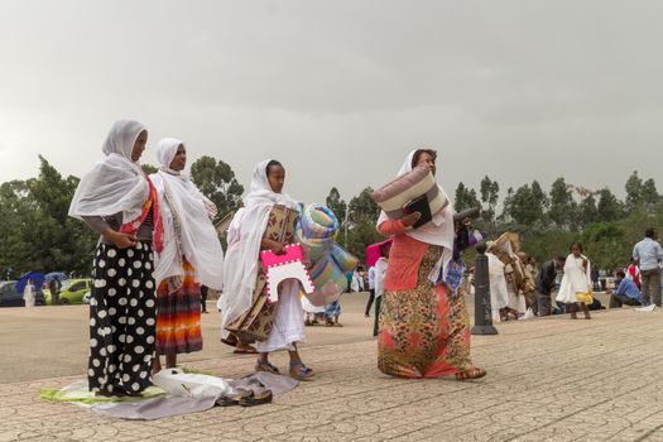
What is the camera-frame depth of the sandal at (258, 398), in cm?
458.4
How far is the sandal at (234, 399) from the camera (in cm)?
458.6
